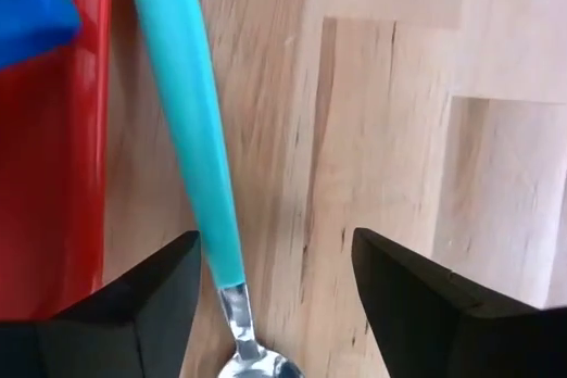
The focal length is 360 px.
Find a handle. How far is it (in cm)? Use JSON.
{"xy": [172, 21], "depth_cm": 10.0}
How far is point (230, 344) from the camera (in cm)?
12.8
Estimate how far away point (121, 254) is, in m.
0.124
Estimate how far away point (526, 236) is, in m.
0.126
